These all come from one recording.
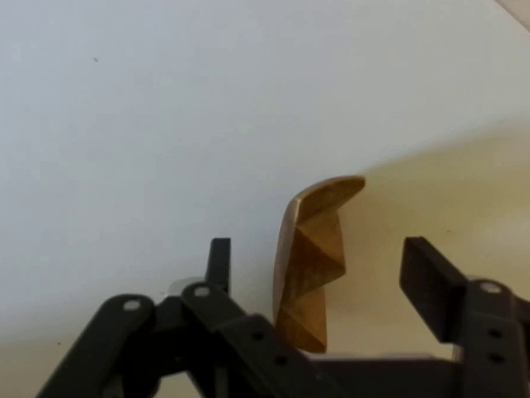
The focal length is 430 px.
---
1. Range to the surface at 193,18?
Approximately 15.6 cm
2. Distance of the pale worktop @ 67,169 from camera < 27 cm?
Yes
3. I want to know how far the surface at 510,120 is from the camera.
Approximately 18.7 cm
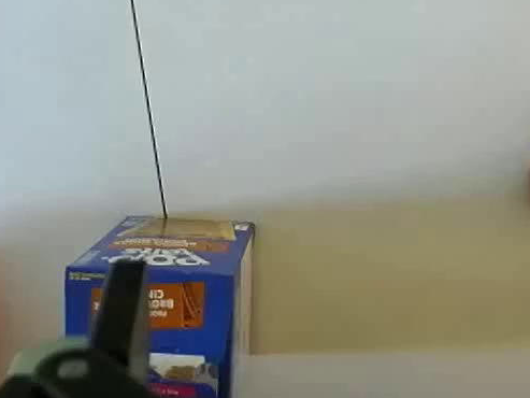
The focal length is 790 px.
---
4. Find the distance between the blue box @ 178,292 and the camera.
Approximately 40.6 cm
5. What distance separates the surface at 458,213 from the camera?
Approximately 53.2 cm
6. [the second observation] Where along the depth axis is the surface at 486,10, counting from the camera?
Approximately 50.8 cm
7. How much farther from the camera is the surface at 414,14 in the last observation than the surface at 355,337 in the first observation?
29.7 cm
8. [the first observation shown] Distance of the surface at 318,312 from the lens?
Approximately 19.0 cm
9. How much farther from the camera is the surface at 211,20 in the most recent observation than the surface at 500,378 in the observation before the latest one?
43.8 cm
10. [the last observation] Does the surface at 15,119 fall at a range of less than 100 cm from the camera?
Yes
